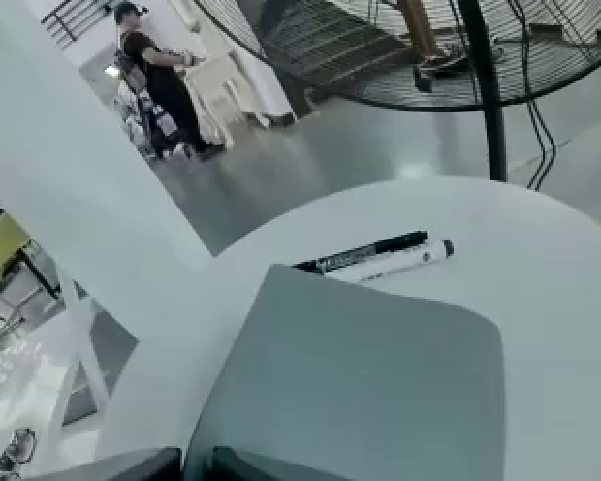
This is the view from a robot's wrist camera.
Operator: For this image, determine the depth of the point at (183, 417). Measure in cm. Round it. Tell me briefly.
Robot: Along the camera's viewing axis, the point at (183, 417) is 20cm out.
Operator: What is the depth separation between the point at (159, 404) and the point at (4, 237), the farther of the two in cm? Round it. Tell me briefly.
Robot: Relative to the point at (159, 404), the point at (4, 237) is further back by 109cm.
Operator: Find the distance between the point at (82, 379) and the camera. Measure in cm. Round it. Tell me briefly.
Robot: From the lens, the point at (82, 379) is about 40cm away.
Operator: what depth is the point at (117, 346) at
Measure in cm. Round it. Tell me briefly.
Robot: The distance between the lens and the point at (117, 346) is 51cm.
